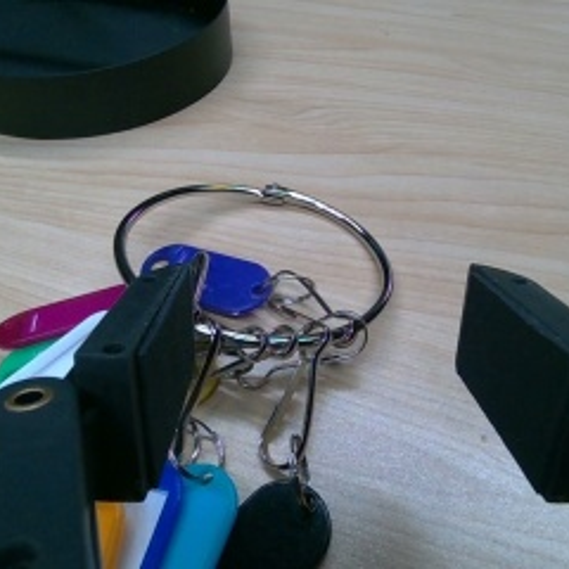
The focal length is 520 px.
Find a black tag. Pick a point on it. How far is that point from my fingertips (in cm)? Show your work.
Where the fingertips would meet: pixel (326, 314), depth ≈ 11.2 cm
Black tag: pixel (280, 532), depth ≈ 11.7 cm
Forward = object depth - fingertip depth = 11.7 - 11.2 = 0.5 cm
Right of the fingertips ≈ -1.0 cm
Down from the fingertips ≈ 5.0 cm
Straight-line distance = sqrt(forward^2 + right^2 + down^2) = sqrt(0.5^2 + (-1.0)^2 + 5.0^2) = 5.1 cm
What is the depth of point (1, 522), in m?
0.05
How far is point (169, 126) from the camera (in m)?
0.24
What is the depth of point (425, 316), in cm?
16.3
